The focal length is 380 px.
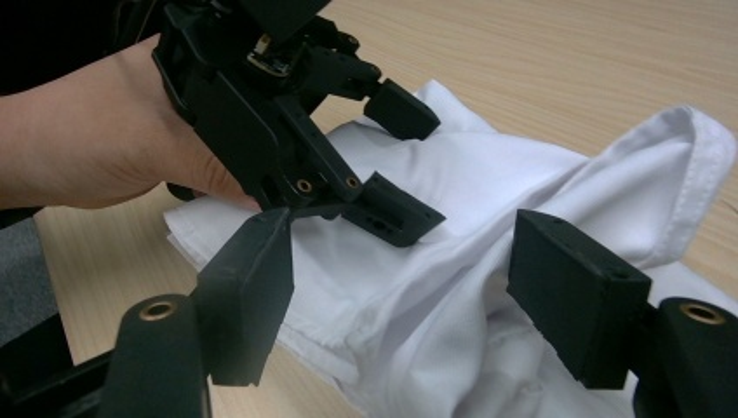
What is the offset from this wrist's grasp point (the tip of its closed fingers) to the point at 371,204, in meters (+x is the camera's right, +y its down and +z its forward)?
(-0.008, -0.008, 0.041)

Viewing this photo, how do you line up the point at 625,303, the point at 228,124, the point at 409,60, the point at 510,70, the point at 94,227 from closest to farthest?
the point at 625,303 < the point at 228,124 < the point at 94,227 < the point at 510,70 < the point at 409,60

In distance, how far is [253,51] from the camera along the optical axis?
0.464 ft

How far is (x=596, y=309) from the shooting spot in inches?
2.64

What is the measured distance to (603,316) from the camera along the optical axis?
0.218ft

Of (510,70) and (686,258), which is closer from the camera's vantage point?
(686,258)

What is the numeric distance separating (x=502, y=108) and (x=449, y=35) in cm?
13.2

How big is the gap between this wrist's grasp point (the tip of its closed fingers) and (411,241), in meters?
0.050

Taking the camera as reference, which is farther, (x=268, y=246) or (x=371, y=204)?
(x=371, y=204)

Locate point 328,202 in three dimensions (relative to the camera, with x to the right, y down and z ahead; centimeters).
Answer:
(-1.5, -0.2, 14.1)

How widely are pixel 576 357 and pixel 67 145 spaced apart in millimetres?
191

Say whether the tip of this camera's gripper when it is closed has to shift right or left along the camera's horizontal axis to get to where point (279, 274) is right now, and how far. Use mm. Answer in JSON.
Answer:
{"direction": "left", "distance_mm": 28}

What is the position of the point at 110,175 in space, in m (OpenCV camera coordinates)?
(-0.110, -0.014, 0.160)

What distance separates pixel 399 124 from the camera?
0.216 meters

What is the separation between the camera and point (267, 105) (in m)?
0.138

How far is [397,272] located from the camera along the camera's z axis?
155mm

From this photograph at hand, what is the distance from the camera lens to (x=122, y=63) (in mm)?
152

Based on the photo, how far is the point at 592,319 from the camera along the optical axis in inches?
2.67

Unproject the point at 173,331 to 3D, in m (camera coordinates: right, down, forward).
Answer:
(-0.030, 0.019, 0.058)

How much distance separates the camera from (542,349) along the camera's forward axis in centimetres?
14.5

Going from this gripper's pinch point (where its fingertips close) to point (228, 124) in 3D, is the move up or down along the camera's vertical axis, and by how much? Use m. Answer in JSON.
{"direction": "up", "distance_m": 0.037}

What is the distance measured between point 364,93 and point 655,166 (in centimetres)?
13.4

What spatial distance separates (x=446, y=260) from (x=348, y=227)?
0.050m

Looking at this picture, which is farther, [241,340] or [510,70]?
[510,70]

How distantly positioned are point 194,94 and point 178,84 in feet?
0.033

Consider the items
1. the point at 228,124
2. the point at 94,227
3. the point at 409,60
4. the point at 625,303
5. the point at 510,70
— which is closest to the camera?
the point at 625,303

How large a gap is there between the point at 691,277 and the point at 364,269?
145 millimetres
